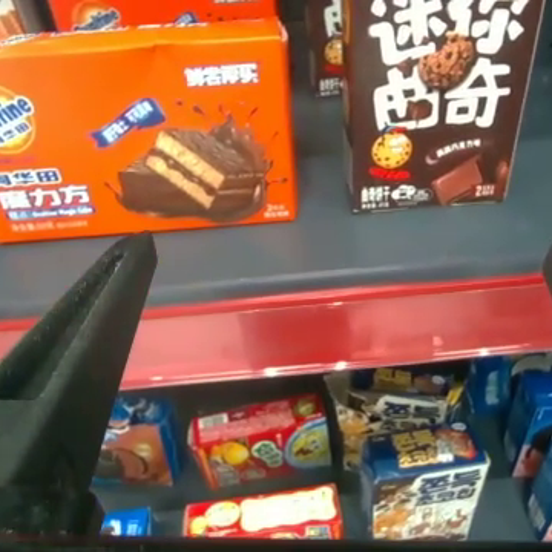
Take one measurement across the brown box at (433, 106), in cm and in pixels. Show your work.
Real size ≈ 9.5 cm
Edge pixels: (345, 106), (523, 106)
Size in the image = 523 - 345 = 178 px
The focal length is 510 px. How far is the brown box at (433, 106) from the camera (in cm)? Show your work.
Depth = focal length × real size / size in the image = 510 × 9.5 / 178 = 27.2 cm
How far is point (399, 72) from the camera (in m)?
0.24
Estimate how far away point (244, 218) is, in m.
0.28
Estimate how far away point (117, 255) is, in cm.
11.2
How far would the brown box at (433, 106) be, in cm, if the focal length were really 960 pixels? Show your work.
Depth = focal length × real size / size in the image = 960 × 9.5 / 178 = 51.2 cm
